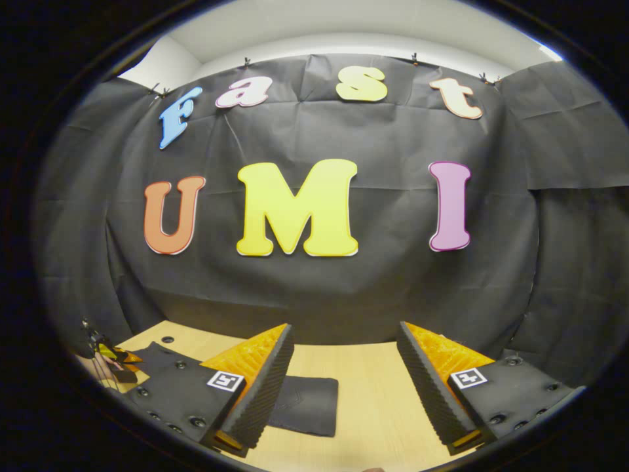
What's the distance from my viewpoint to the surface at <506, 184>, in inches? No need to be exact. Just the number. 20
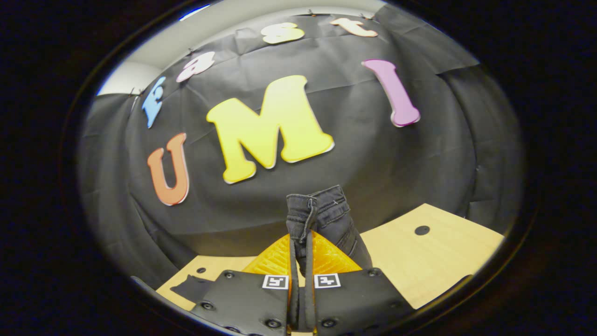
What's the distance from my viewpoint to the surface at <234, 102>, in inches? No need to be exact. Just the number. 18
